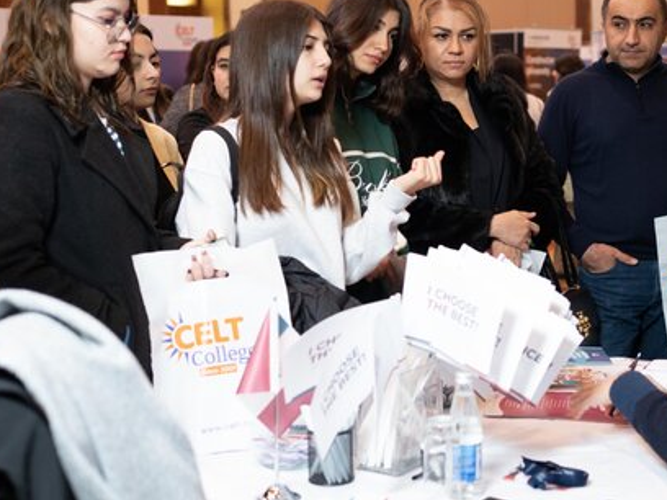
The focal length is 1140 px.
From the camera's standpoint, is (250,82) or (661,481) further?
(250,82)

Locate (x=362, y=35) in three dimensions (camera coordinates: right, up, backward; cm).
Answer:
(8, 58, -310)

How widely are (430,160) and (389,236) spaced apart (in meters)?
0.21

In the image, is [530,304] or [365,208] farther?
[365,208]

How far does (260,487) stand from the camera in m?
2.02

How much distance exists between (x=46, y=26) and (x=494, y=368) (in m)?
1.16

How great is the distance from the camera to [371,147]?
3.17 m

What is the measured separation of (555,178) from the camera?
3.53 metres

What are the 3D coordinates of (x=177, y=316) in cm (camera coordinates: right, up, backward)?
(-28, -12, -210)

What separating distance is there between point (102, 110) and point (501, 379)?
3.49 ft

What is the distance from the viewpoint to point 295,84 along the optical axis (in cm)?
265

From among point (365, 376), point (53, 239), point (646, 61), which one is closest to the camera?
point (365, 376)

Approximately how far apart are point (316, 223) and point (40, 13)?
0.75 meters

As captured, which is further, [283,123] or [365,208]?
[365,208]

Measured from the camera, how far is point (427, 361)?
2.08 m

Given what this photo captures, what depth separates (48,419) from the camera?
1.19 metres

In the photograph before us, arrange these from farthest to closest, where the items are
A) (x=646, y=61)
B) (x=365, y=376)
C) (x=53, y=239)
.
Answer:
(x=646, y=61)
(x=53, y=239)
(x=365, y=376)

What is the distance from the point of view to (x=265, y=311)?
2.07 metres

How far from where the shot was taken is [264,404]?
6.71 feet

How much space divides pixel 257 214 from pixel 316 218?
5.5 inches

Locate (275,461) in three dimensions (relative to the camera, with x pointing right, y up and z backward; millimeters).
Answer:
(-101, -373, -2035)

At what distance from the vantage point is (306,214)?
105 inches

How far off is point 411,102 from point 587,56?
10.4 m
